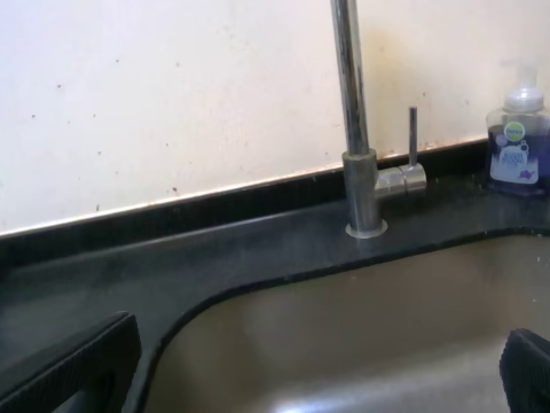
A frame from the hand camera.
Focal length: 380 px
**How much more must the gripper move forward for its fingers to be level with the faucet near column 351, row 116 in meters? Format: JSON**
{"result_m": 0.299}

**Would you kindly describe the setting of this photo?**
It is a sink area with a dark countertop against a pale, speckled wall.

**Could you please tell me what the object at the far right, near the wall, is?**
A pump soap bottle

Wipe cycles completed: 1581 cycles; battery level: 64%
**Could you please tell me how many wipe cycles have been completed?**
1581 wipe cycles have been completed.

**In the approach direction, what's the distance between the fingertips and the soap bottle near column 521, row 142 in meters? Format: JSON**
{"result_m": 0.350}

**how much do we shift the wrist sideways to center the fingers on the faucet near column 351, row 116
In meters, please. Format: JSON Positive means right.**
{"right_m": 0.025}

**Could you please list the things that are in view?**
In view are a metal tap, a pump soap bottle with purple liquid, a sink, a dark countertop, a pale wall and parts of a dark gripper.

